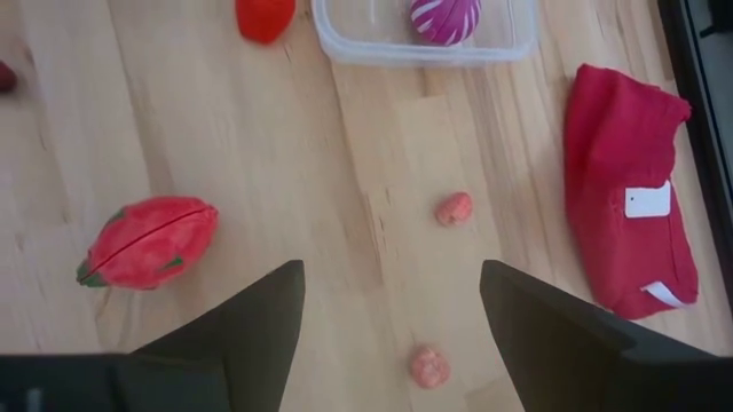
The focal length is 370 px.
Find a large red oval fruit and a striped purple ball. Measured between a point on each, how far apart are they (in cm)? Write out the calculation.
Large red oval fruit: at (154, 239), depth ≈ 19.6 cm
Striped purple ball: at (443, 17), depth ≈ 27.2 cm
Difference in the image plane ≈ 23.2 cm
Depth difference = 27.2 − 19.6 = 7.6 cm
Total distance = √(difference in the image plane² + depth difference²) = √(23.2² + 7.6²) = 24.4 cm
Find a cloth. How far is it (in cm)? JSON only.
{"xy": [624, 116], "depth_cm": 32.7}
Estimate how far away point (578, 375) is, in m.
0.067
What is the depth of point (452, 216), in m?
0.288
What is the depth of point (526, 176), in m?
0.333
